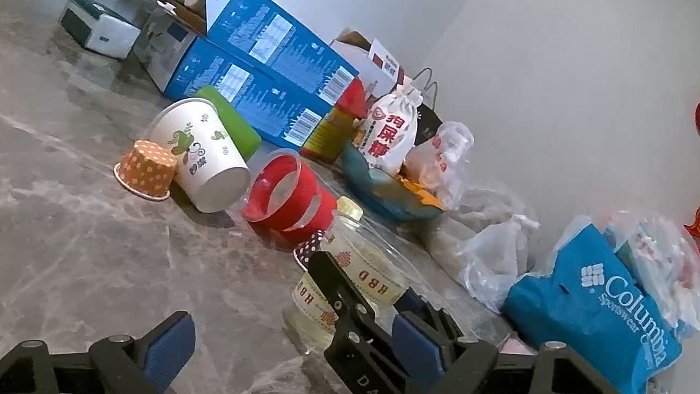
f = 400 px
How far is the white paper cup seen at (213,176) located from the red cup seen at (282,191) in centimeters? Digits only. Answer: 8.7
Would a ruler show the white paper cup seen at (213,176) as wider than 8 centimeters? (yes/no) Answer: No
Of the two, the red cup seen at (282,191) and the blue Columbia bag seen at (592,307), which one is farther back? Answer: blue Columbia bag
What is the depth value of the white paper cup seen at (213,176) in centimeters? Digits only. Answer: 29.4
